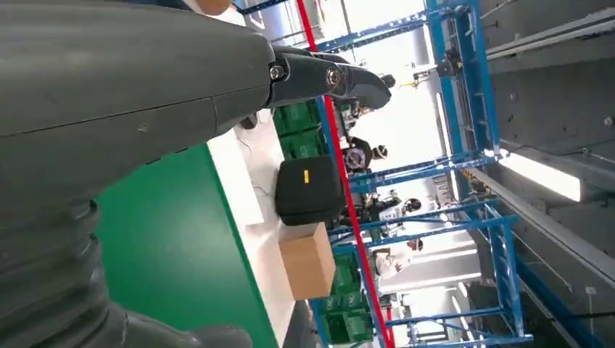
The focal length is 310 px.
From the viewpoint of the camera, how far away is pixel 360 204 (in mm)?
4202
